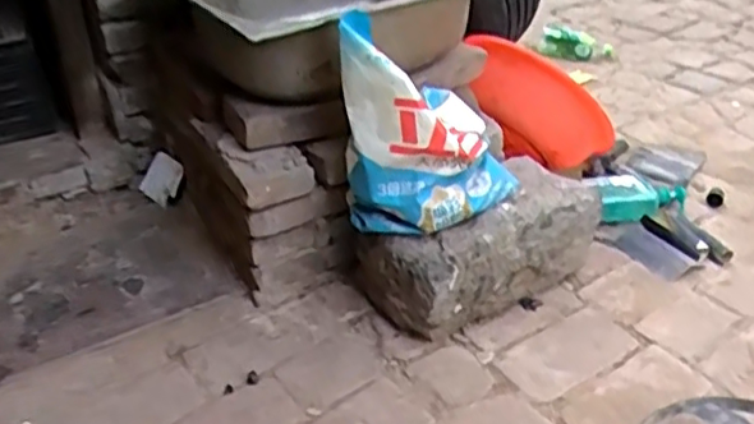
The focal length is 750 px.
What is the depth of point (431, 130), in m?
1.039
